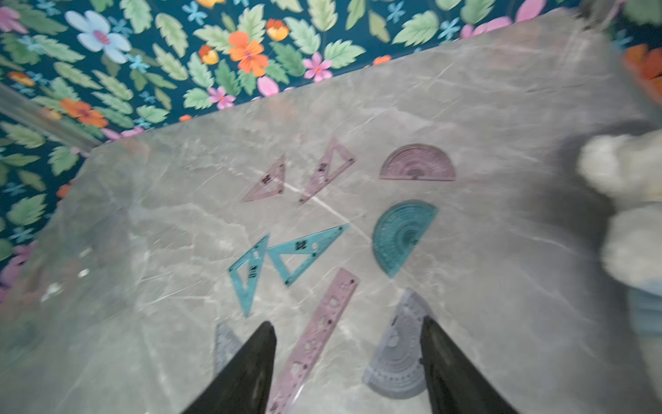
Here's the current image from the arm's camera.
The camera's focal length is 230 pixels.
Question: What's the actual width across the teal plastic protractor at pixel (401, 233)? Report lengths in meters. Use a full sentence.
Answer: A grasp on the teal plastic protractor at pixel (401, 233) requires a jaw opening of about 0.056 meters.

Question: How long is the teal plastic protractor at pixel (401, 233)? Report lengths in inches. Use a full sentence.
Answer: Taking its longest dimension, the teal plastic protractor at pixel (401, 233) measures about 3.6 inches.

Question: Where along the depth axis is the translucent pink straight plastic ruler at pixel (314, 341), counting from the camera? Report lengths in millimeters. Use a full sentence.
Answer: From where the picture was taken, the translucent pink straight plastic ruler at pixel (314, 341) is about 267 millimeters away.

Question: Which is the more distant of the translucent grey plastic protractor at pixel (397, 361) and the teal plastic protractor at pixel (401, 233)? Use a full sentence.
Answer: Given the translucent grey plastic protractor at pixel (397, 361) and the teal plastic protractor at pixel (401, 233), the farther one from the lens is the teal plastic protractor.

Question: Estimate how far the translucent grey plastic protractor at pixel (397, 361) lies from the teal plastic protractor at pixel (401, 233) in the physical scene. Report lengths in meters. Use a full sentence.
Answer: Between the teal plastic protractor at pixel (401, 233) and the translucent grey plastic protractor at pixel (397, 361), the distance is 0.129 meters.

